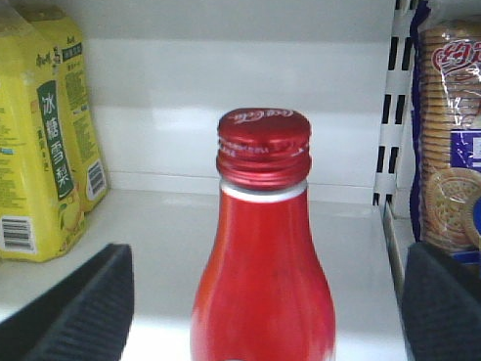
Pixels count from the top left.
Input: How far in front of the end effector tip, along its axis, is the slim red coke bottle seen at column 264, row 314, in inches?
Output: 0.6
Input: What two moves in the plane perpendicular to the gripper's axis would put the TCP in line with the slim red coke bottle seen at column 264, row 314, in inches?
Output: 0.1 left and 0.9 down
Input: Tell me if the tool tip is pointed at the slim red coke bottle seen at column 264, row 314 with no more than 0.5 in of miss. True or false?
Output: False.
